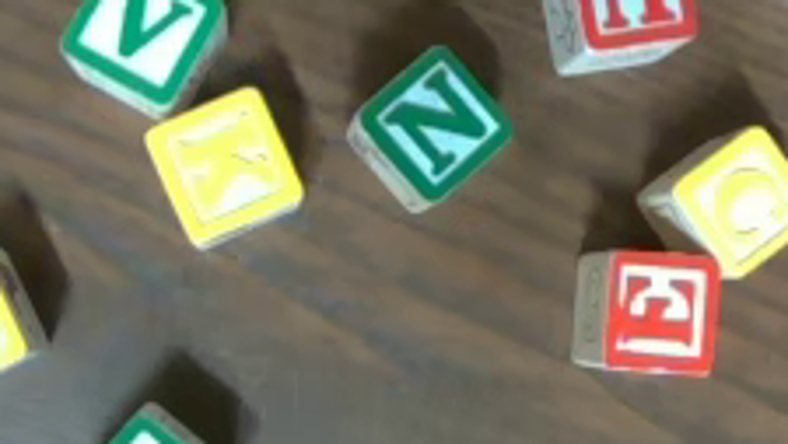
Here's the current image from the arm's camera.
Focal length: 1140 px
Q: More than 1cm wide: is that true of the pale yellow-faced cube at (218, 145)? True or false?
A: True.
